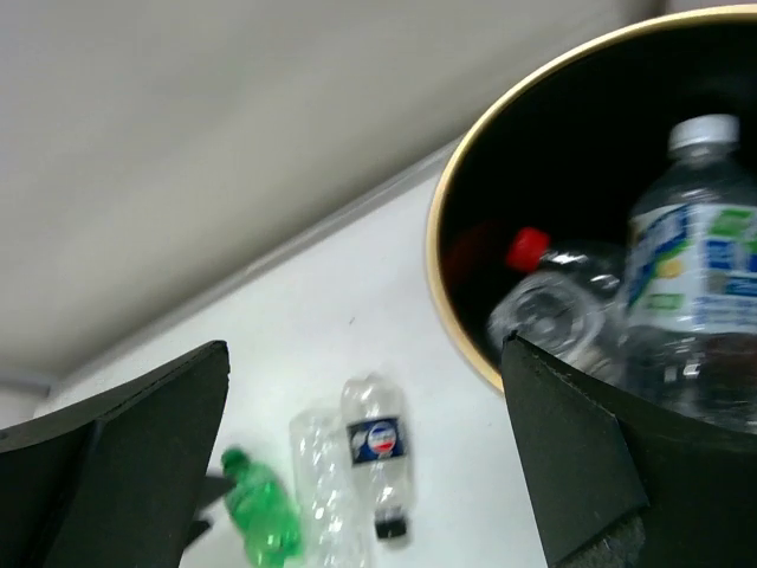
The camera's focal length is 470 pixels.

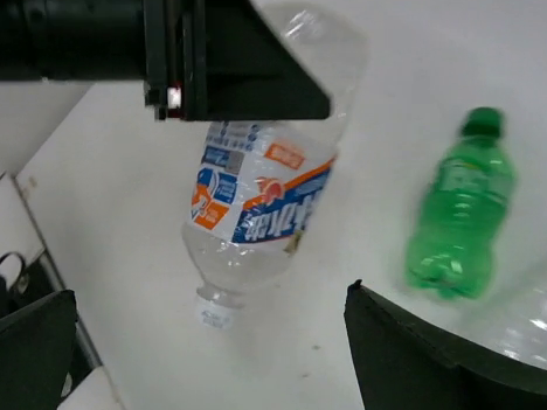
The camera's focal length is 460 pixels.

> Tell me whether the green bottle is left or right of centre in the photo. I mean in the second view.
right
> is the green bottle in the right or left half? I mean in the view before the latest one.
left
